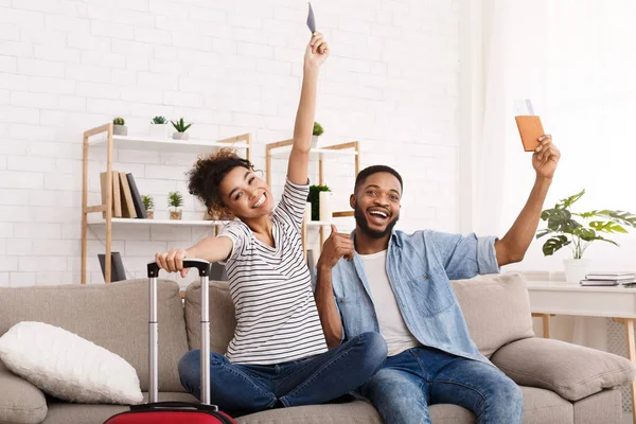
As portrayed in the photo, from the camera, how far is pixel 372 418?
247cm

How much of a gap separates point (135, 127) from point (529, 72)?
244 cm

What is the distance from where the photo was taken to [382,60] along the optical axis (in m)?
5.59

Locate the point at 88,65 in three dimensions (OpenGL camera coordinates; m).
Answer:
(-1.27, 0.81, -4.61)

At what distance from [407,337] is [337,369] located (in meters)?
0.43

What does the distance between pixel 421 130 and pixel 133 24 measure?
2077 millimetres

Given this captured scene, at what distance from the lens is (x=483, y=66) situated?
5.70 m

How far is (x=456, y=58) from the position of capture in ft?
19.3

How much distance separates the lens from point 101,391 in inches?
96.0

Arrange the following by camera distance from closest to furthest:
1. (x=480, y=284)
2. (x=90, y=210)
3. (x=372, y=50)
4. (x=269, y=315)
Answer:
1. (x=269, y=315)
2. (x=480, y=284)
3. (x=90, y=210)
4. (x=372, y=50)

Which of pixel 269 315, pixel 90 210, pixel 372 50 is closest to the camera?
pixel 269 315

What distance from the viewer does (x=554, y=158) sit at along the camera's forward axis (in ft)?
8.45

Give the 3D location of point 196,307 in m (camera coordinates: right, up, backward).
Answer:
(-0.42, -0.34, -2.91)

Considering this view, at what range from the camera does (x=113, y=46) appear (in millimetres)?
4680

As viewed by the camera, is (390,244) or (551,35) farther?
(551,35)

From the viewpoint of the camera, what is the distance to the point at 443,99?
582cm

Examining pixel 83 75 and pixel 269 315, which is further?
pixel 83 75

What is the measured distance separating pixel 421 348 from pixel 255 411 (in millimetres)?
628

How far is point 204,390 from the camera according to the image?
2121 mm

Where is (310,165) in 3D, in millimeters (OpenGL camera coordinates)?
(-51, 295, -5328)

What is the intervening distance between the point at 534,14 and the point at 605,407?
9.75 ft

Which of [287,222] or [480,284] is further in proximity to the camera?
[480,284]

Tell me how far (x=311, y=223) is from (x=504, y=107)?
157 cm
